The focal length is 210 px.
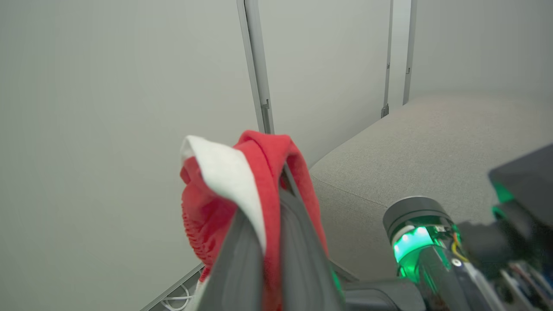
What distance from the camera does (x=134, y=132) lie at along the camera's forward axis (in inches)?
18.45

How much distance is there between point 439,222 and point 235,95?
1.956ft

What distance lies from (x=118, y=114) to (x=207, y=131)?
21.1 cm

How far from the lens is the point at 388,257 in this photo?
16.21 inches

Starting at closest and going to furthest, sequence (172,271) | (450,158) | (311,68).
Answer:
(450,158), (172,271), (311,68)

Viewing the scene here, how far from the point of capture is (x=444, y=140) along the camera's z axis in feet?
1.790

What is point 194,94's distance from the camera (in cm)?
54.8

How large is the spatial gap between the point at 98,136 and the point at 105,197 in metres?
0.134

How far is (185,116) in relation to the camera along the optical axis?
21.36 inches

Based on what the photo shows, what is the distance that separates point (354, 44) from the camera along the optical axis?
3.483 ft

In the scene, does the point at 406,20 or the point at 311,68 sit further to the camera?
the point at 406,20

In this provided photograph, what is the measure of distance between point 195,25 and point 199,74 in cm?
11.7

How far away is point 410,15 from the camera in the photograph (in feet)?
4.057

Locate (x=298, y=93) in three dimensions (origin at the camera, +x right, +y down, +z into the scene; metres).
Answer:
(0.091, -0.220, 0.841)

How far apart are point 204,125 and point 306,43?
51.9 cm

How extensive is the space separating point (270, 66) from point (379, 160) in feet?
1.485

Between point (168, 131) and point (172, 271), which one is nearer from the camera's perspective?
point (168, 131)

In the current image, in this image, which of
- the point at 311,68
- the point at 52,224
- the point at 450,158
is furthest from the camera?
the point at 311,68

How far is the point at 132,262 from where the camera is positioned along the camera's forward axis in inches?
20.28

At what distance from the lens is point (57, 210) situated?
395mm

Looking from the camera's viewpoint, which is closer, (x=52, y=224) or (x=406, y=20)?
(x=52, y=224)

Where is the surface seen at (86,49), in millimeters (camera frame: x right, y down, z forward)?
(-358, -189, 385)

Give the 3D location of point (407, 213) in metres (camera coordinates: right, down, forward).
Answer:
(0.080, 0.039, 0.127)
